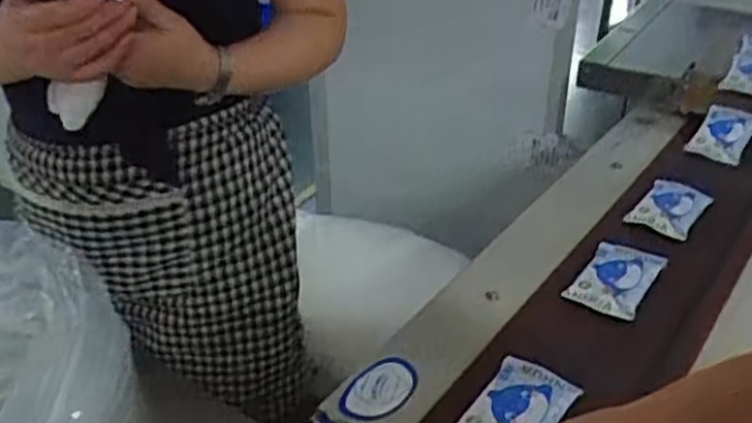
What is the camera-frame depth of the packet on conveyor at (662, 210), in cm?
113.9
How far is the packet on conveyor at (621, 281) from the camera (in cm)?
98.2
